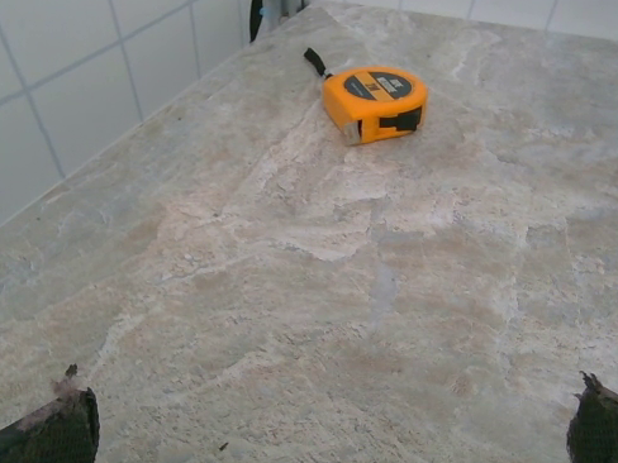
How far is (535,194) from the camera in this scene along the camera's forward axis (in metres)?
0.249

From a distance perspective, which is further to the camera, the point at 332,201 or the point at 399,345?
the point at 332,201

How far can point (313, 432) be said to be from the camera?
0.156m

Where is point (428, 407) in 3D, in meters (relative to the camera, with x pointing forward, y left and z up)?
(0.161, -0.040, -0.058)

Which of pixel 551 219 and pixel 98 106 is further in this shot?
pixel 98 106

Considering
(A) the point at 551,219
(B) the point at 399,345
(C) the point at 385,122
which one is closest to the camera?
(B) the point at 399,345

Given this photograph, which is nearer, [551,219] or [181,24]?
[551,219]

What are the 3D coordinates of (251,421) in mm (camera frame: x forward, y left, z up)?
(159, 19, -62)

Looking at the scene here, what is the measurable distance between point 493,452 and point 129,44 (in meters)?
0.349

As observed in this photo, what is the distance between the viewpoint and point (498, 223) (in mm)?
232

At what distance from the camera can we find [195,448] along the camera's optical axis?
6.01 inches

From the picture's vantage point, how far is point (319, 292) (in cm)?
20.1

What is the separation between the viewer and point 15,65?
0.941 feet

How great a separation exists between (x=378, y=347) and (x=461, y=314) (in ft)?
0.122

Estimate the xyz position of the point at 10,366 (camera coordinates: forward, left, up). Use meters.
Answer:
(0.177, 0.106, -0.048)

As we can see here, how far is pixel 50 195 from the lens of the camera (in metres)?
0.255

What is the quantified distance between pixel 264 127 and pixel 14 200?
6.25 inches

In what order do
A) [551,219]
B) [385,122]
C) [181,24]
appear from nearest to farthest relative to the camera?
1. [551,219]
2. [385,122]
3. [181,24]

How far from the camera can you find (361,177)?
10.31 inches

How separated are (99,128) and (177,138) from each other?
96 millimetres

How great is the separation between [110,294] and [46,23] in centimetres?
19.0

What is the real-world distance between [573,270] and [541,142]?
0.108m

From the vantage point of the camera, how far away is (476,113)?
1.036 ft
